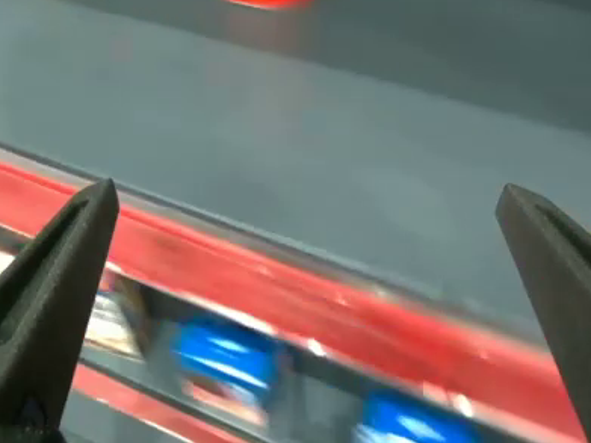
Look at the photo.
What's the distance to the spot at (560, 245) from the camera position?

103mm

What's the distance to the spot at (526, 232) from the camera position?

113mm

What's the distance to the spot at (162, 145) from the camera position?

296mm

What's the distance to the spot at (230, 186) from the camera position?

281mm

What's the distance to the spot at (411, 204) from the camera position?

284mm

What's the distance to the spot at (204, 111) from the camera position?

317mm

